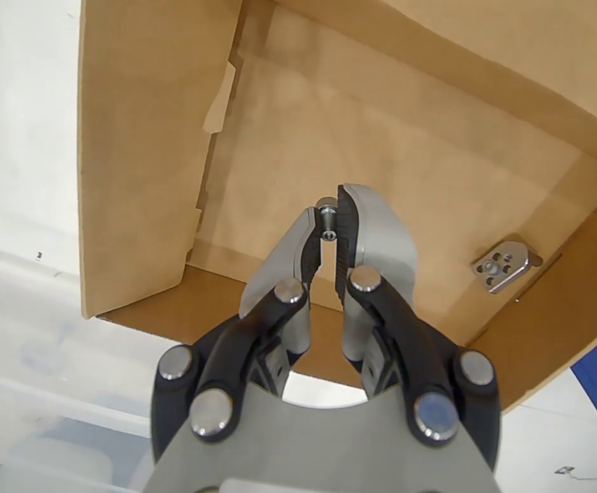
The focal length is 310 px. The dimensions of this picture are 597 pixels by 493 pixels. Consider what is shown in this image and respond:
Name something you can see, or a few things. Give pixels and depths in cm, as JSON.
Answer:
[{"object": "small bolt", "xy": [326, 211], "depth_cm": 12.6}]

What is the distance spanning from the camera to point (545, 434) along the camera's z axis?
1.85 meters

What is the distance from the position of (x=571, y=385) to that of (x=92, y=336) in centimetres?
214.2

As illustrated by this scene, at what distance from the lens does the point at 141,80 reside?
122 millimetres

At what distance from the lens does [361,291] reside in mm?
88

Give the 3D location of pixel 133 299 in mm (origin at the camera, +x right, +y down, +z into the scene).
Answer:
(-111, 36, 216)

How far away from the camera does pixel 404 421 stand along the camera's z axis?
0.06m

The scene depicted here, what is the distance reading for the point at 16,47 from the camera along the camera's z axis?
6.63 inches

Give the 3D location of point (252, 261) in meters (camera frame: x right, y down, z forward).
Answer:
(-0.033, 0.012, 0.248)

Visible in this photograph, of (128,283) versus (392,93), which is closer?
(392,93)

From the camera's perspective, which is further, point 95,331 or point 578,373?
point 578,373

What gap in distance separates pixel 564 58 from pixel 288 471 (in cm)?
15.2

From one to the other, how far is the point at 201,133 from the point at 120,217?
2.46 inches

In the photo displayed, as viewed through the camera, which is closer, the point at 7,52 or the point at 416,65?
the point at 416,65

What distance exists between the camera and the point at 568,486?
239.9cm

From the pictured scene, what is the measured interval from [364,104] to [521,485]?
3.41 meters

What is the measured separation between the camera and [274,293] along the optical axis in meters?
0.09

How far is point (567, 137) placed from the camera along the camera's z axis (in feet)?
0.53
